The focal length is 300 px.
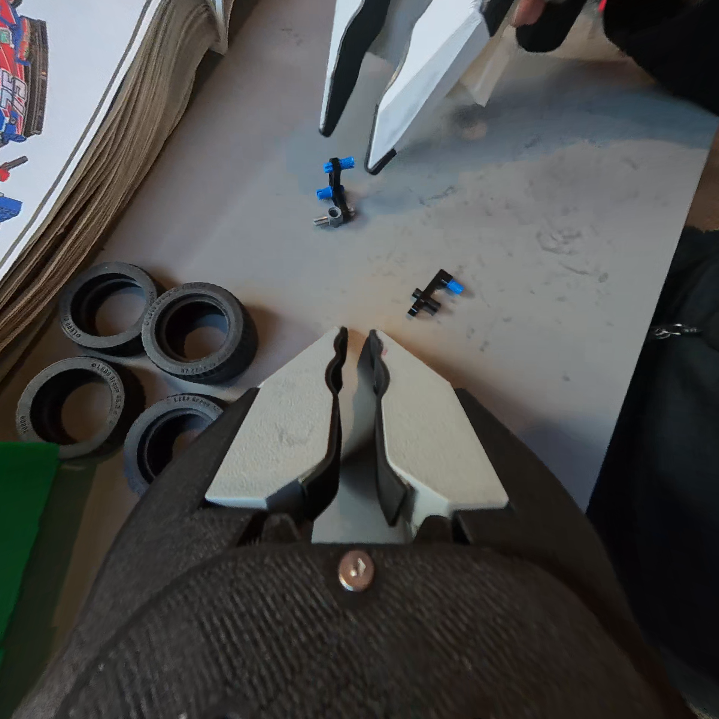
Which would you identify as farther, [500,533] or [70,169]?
[70,169]

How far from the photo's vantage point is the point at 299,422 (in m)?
0.083

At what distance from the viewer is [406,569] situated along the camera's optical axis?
50mm

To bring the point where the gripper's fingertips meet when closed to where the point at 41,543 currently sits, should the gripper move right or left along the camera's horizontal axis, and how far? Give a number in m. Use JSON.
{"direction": "left", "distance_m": 0.132}

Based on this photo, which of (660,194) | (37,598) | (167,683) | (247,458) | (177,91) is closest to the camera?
(167,683)

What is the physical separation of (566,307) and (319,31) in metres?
0.239

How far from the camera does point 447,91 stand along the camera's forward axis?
12.8 cm

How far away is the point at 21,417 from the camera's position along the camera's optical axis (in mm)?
122

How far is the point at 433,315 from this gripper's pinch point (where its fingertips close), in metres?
0.041

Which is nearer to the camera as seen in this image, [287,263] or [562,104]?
[287,263]

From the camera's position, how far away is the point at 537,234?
0.177 meters

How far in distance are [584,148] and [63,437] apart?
326mm

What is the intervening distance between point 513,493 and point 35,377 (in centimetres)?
18.0

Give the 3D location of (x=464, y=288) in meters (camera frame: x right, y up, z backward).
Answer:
(0.058, 0.039, -0.166)

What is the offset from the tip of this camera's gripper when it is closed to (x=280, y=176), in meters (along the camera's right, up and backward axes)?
(-0.045, 0.090, -0.022)

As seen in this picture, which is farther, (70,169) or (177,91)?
(177,91)

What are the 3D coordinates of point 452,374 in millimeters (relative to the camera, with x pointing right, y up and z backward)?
(48, -8, -154)

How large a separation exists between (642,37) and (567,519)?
0.283m

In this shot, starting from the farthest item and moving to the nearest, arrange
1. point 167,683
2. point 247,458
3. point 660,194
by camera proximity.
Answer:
point 660,194 > point 247,458 > point 167,683

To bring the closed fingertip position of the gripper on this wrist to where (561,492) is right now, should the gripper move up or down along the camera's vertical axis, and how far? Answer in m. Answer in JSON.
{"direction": "down", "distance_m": 0.044}

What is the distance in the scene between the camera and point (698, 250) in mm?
231

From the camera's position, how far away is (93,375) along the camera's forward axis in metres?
0.137

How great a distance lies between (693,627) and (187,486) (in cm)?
31.2

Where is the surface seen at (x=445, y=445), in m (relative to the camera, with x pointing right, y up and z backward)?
(0.022, -0.022, -0.076)

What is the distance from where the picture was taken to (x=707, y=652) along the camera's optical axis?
7.51 inches

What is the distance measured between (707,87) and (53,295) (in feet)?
1.305

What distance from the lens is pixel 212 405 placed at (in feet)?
0.396
